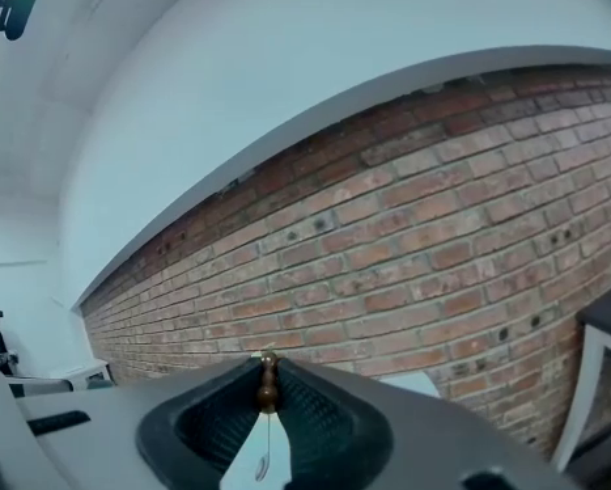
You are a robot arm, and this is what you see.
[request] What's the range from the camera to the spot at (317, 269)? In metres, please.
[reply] About 0.524 meters
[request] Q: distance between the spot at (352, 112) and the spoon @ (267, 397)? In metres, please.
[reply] About 0.560 meters
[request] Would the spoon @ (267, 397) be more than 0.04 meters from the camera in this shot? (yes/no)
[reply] Yes
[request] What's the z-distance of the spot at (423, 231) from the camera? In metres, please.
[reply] About 0.447 meters
